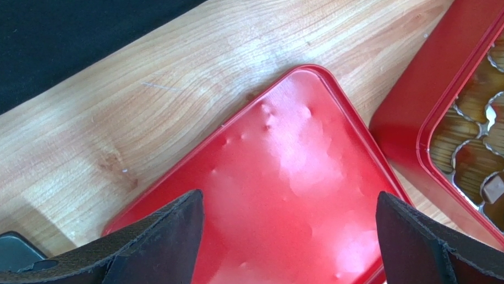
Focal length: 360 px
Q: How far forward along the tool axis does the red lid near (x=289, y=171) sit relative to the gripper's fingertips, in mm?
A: Approximately 73 mm
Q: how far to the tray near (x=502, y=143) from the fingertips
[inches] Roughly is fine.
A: Approximately 9 in
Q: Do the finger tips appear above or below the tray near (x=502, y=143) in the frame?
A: Below
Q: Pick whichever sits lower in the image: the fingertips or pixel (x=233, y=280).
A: Pixel (x=233, y=280)
